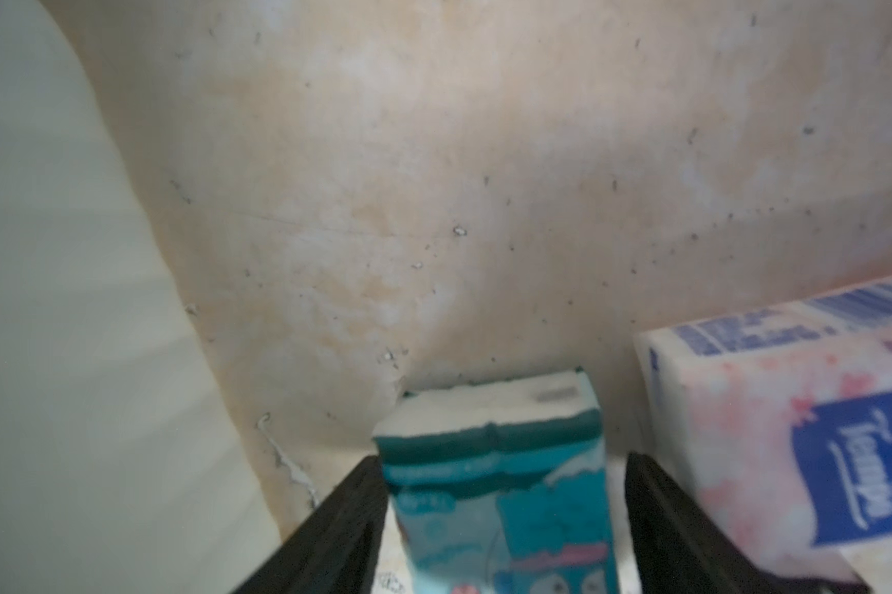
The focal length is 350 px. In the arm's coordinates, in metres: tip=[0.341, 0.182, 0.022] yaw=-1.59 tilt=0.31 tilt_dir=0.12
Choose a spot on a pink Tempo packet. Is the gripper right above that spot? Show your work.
Pink Tempo packet: pixel (813, 432)
Where the gripper would land: (493, 476)
Error right in the picture: about 0.067 m
Error up in the picture: about 0.024 m
Picture right, in the arm's axes = (cos(yaw), sin(yaw)) = (cos(-1.59), sin(-1.59)) = (-0.019, -1.000)
Picture up, in the arm's axes = (-sin(yaw), cos(yaw)) = (1.000, -0.019)
Move = error right * picture right + error up * picture up = 0.067 * (-0.019, -1.000) + 0.024 * (1.000, -0.019) = (0.023, -0.067) m
New position = tip + move = (0.341, 0.182) + (0.023, -0.067) = (0.364, 0.115) m
Distance to move = sqrt(0.023^2 + (-0.067)^2) = 0.071 m
Lined up (within 0.02 m)? 0.071 >= 0.02, so no
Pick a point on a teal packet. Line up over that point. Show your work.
Teal packet: pixel (494, 478)
Where the gripper would land: (493, 476)
Error right in the picture: about 0.001 m
Error up in the picture: about 0.012 m
Picture right, in the arm's axes = (cos(yaw), sin(yaw)) = (cos(-1.59), sin(-1.59)) = (-0.019, -1.000)
Picture up, in the arm's axes = (-sin(yaw), cos(yaw)) = (1.000, -0.019)
Move = error right * picture right + error up * picture up = 0.001 * (-0.019, -1.000) + 0.012 * (1.000, -0.019) = (0.012, -0.001) m
New position = tip + move = (0.341, 0.182) + (0.012, -0.001) = (0.353, 0.181) m
Distance to move = sqrt(0.012^2 + (-0.001)^2) = 0.012 m
Already lined up (within 0.02 m)? 0.012 < 0.02, so yes
